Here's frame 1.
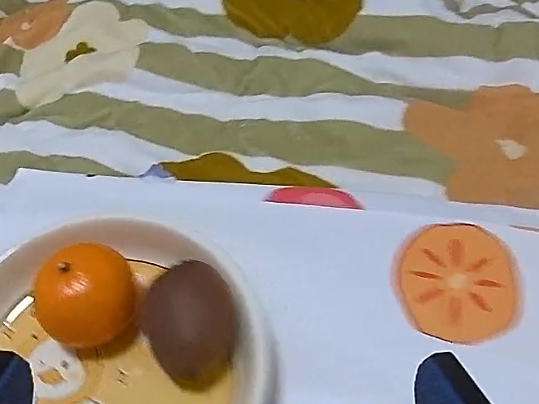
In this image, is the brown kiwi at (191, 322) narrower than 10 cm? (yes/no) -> Yes.
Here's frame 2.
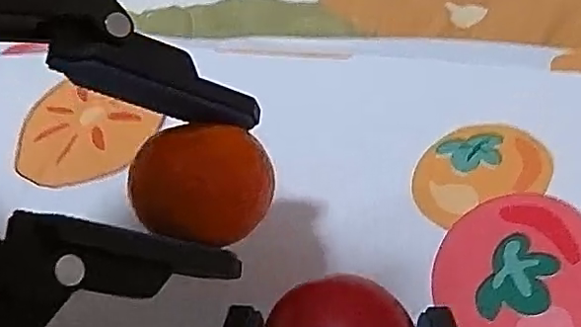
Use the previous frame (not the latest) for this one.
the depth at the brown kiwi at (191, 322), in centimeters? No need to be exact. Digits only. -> 25
